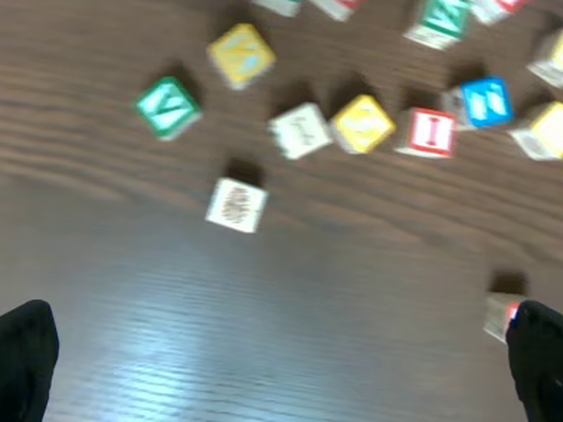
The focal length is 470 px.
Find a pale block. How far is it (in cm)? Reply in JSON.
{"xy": [238, 199], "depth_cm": 30.7}
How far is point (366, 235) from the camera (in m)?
0.347
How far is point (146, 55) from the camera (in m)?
0.333
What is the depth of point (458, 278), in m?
0.354
